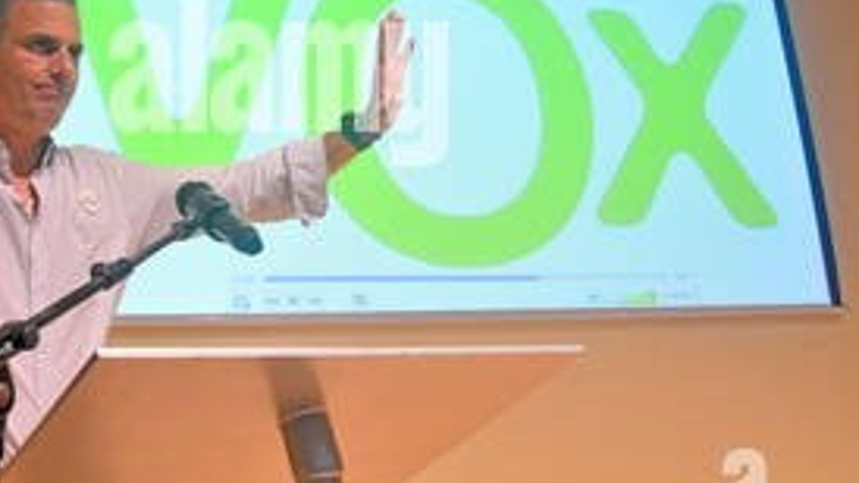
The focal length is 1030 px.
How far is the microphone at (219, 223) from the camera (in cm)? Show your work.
Opposite edges: (179, 186), (254, 255)
Real size across the view ≈ 13.6 cm
Size in pixels = √((254 − 179)² + (255 − 186)²) = 102 px
Depth = focal length × real size ÷ size in pixels = 1030 × 13.6 ÷ 102 = 137.3 cm
